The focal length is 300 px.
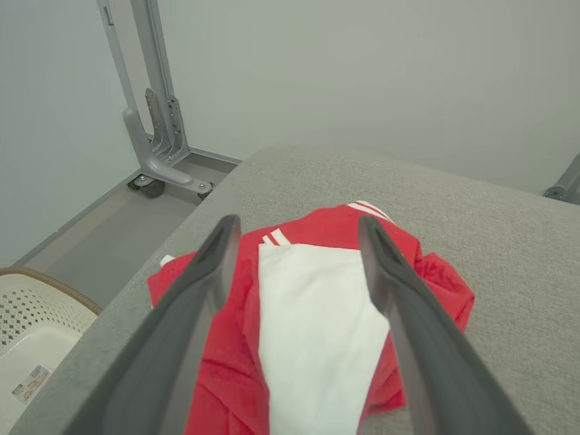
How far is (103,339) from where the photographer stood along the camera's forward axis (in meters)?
0.229

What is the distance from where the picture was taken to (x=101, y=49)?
597 millimetres

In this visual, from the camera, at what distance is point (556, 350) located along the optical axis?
21.3 centimetres

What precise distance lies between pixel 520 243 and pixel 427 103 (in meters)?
0.394

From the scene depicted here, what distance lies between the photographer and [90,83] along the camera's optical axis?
1.992ft

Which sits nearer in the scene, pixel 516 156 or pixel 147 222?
pixel 516 156

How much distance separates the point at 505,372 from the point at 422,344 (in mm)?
200

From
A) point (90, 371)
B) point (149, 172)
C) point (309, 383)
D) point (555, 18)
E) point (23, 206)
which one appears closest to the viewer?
point (309, 383)

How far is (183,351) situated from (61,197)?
0.759 metres

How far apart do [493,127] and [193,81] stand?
70.0 centimetres

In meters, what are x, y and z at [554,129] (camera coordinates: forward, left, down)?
(0.536, -0.503, -0.167)

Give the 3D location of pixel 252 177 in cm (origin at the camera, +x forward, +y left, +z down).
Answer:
(40.0, 5.1, -5.4)

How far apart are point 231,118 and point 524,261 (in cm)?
69.9

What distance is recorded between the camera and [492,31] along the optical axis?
0.480 metres

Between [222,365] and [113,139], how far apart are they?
2.336ft

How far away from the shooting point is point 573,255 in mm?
287

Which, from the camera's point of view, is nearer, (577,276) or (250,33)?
(577,276)

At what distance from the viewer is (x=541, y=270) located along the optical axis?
10.56 inches

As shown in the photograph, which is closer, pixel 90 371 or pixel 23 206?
pixel 90 371

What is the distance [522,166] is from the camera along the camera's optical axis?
59.9 cm

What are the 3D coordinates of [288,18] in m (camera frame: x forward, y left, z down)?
(0.577, 0.003, -0.404)

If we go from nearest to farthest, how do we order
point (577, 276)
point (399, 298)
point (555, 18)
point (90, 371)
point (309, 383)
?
point (399, 298) < point (309, 383) < point (90, 371) < point (577, 276) < point (555, 18)

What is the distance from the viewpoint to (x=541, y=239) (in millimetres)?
302
